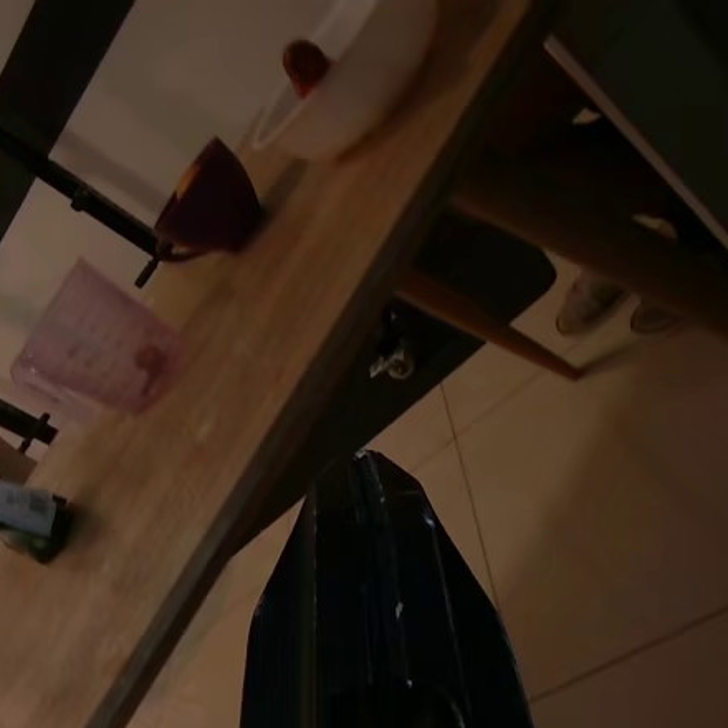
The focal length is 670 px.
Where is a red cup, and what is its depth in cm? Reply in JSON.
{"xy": [210, 189], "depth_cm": 47.1}
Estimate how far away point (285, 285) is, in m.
0.392
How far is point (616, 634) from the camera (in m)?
0.841
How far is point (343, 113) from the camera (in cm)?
35.8
